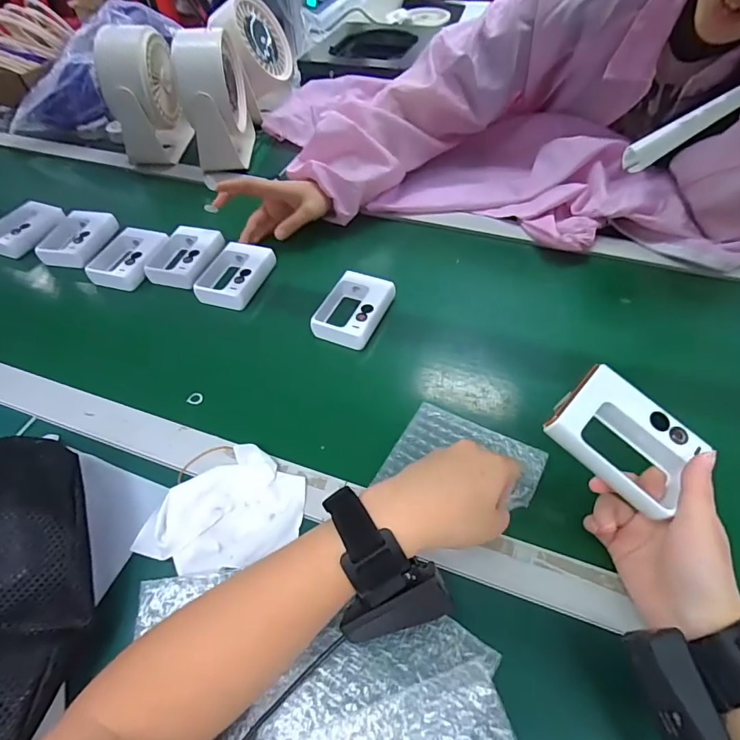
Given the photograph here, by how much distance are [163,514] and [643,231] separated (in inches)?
24.74

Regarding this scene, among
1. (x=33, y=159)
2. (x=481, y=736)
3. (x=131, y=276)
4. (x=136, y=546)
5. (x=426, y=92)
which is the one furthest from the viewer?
(x=33, y=159)

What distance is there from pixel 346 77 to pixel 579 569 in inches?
35.43

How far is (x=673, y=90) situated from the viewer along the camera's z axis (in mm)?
609

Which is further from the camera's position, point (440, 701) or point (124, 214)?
point (124, 214)

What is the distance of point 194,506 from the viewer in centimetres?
36.8

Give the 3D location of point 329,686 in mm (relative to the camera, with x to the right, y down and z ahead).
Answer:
(-26, 208, 295)

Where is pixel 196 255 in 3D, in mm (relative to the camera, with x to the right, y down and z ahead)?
(-219, -145, 568)

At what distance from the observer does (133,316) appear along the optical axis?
0.660 m

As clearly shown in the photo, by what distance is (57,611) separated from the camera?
11.76 inches

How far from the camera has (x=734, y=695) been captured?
249mm

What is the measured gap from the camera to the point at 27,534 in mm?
323

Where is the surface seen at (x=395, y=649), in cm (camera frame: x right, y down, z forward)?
(1.7, 19.2, 30.9)

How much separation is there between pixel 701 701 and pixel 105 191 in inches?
38.87

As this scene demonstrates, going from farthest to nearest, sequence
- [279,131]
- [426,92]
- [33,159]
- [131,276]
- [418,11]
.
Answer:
1. [418,11]
2. [33,159]
3. [279,131]
4. [426,92]
5. [131,276]

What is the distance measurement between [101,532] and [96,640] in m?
0.074

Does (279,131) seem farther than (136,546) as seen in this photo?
Yes

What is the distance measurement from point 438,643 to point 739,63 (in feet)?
2.362

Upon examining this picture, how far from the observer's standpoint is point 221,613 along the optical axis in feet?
0.873

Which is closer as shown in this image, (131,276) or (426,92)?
(131,276)

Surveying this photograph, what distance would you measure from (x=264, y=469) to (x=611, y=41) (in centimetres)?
64.7

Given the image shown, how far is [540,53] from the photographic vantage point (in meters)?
0.593

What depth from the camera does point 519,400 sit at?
0.445 metres
